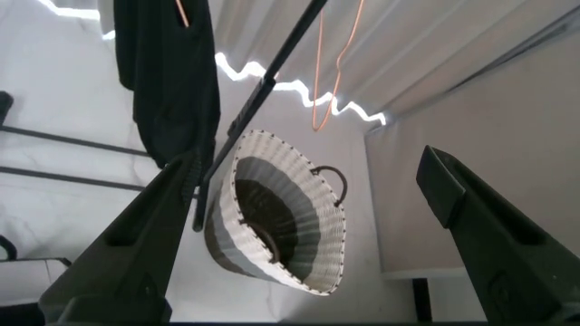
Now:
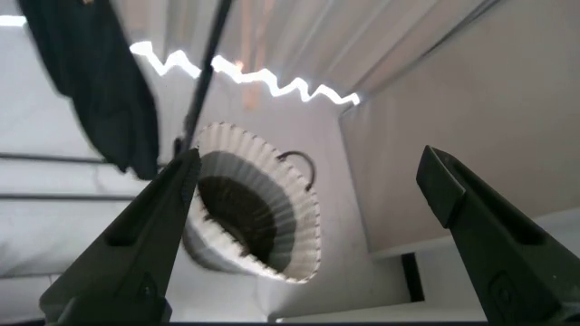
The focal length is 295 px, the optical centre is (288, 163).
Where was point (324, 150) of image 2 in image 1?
[348, 166]
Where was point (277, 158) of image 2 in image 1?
[310, 171]
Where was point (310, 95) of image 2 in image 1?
[339, 110]
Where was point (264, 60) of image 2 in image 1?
[298, 71]
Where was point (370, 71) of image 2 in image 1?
[401, 94]
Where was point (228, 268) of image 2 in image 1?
[249, 271]
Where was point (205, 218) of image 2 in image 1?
[240, 222]
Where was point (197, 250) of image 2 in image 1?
[221, 250]
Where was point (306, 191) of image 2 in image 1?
[335, 206]
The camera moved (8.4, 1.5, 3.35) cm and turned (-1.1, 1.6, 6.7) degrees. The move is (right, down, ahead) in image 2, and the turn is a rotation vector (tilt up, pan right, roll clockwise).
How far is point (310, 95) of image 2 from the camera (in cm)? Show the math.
Match in image 1: (339, 110)
Lens distortion: small
With the camera's turn undone = (339, 110) rotated by (1.1, -1.6, -6.7) degrees = (324, 99)
Shift in x = 324 − 310 = 14 px
Pixels from centre = 324 − 288 = 36 px
Depth = (focal length × move right − pixels from centre × move ahead) ÷ shift = (295 × 8.4 − 36 × 3.35) ÷ 14 = (2478 − 120.6) ÷ 14 = 2357.4 ÷ 14 = 168.4 cm
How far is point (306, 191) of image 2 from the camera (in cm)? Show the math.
Match in image 1: (335, 206)
Lens distortion: small
With the camera's turn undone = (335, 206) rotated by (1.1, -1.6, -6.7) degrees = (331, 195)
Shift in x = 331 − 306 = 25 px
Pixels from centre = 331 − 288 = 43 px
Depth = (focal length × move right − pixels from centre × move ahead) ÷ shift = (295 × 8.4 − 43 × 3.35) ÷ 25 = (2478 − 144.05) ÷ 25 = 2333.95 ÷ 25 = 93.4 cm
